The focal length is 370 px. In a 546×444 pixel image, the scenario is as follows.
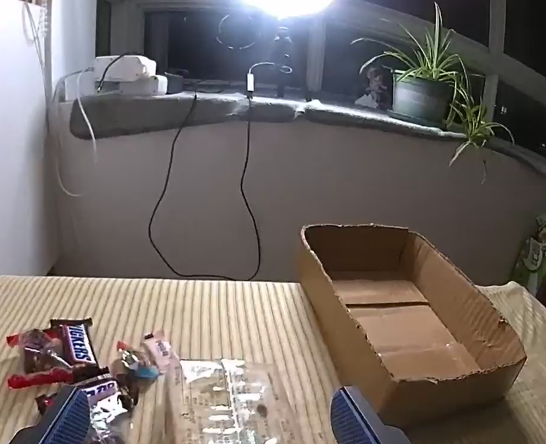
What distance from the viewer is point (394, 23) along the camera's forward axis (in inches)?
52.40

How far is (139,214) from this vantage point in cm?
68.4

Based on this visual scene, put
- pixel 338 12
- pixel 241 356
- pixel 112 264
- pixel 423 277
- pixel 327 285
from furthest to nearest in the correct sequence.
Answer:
pixel 338 12 → pixel 112 264 → pixel 423 277 → pixel 327 285 → pixel 241 356

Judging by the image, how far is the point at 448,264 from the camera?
1.358 feet

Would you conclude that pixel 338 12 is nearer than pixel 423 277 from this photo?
No

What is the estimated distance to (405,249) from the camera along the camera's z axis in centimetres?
49.2

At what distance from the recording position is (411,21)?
1.336m

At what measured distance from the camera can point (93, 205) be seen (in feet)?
2.173

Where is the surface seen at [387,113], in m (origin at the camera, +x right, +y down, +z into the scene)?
(0.266, -0.252, 0.793)

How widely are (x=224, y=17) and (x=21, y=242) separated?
1177 mm

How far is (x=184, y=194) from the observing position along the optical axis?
0.687 meters

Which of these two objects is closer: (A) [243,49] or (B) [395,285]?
(B) [395,285]

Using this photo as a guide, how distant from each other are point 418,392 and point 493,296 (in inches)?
13.14

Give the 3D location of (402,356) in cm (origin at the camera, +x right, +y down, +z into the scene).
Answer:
(13.4, 12.7, 33.5)

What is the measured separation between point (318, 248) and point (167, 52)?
1.201m

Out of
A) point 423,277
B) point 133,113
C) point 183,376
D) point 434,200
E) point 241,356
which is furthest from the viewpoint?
point 434,200

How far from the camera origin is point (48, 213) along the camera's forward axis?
0.618 meters

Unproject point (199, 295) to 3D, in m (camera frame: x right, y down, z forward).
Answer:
(-0.081, 0.080, 0.393)

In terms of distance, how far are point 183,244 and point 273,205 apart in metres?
0.195

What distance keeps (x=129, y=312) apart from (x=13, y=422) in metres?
0.170

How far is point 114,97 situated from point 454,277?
24.39 inches

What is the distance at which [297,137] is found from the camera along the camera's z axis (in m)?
0.692

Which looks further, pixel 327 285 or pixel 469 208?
pixel 469 208
